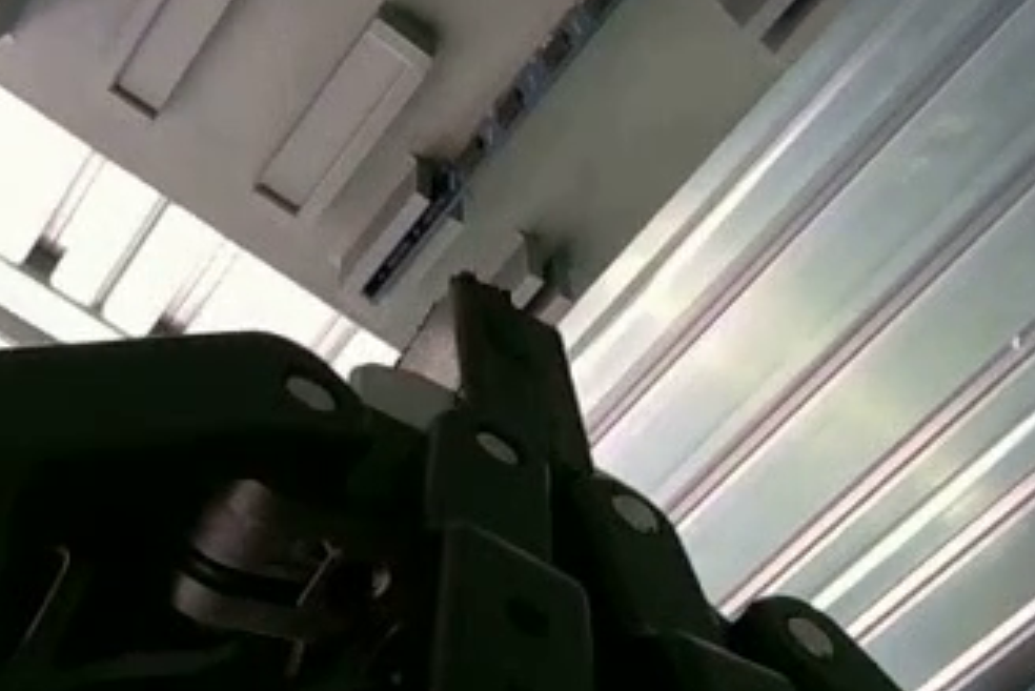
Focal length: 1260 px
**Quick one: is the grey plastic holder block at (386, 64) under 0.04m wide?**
yes

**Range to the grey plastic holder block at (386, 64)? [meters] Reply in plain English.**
Around 0.301m.

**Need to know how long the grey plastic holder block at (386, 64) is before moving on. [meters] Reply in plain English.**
I'd put the grey plastic holder block at (386, 64) at 0.056m.

